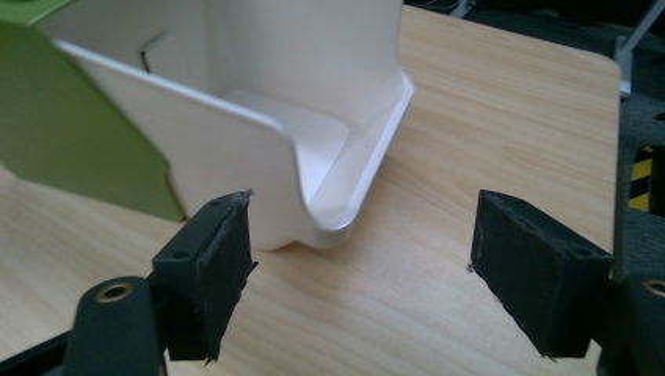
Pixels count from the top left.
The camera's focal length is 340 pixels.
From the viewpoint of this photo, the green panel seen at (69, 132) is 177 mm away.
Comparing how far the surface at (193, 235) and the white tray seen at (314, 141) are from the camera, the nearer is the surface at (193, 235).
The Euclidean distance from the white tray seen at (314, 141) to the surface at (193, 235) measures 203 mm.
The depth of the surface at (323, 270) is 203 mm.
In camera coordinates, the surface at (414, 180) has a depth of 247 mm.
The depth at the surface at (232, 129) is 136 mm.
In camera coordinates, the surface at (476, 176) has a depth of 251 mm.
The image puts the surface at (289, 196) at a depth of 157 mm.
